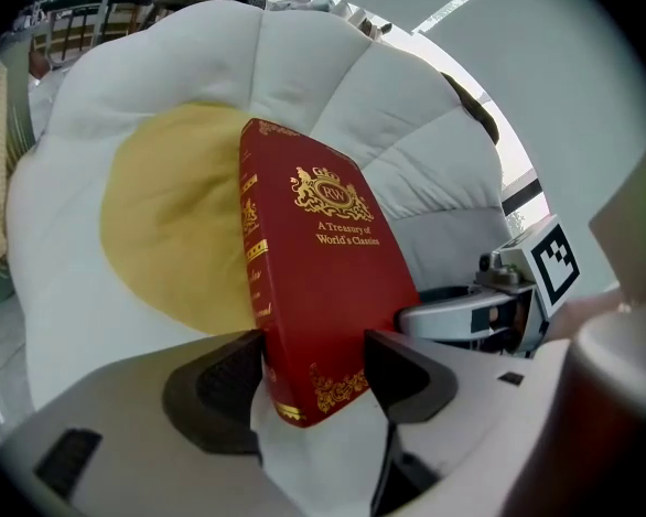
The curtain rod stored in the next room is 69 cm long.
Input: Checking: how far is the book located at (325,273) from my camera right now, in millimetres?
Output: 109 millimeters
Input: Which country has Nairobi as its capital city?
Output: Nairobi is the capital city of Kenya.
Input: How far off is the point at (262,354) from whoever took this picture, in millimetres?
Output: 85 millimeters
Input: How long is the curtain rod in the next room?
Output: The curtain rod is 69 cm long.
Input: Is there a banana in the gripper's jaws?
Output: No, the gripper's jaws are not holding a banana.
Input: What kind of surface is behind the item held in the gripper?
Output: It is a soft, padded white cushion with a yellow round patch in it.
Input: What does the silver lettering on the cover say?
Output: The lettering is gold rather than silver, and it says "A Treasury of World's Classics".
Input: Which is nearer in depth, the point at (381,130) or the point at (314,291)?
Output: The point at (314,291)
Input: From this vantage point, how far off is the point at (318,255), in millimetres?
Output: 111 millimeters
